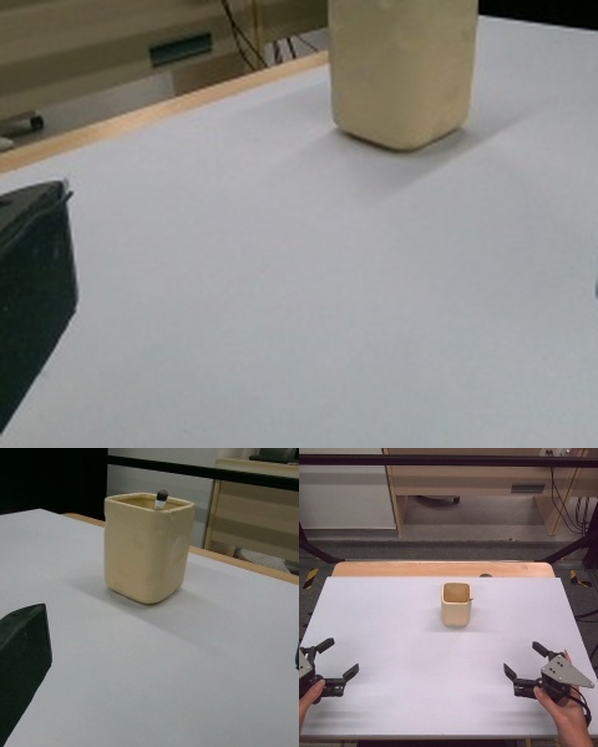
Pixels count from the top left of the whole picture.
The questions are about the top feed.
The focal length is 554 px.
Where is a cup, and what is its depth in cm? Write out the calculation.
Pixel: (400, 56)
Edge pixels: (329, 59), (474, 59)
Size in the image = 474 - 329 = 145 px
Actual size ≈ 9.9 cm
Depth = focal length * actual size / size in the image = 554 * 9.9 / 145 = 37.8 cm
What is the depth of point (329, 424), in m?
0.195
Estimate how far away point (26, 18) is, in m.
1.365
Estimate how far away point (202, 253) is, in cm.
29.4
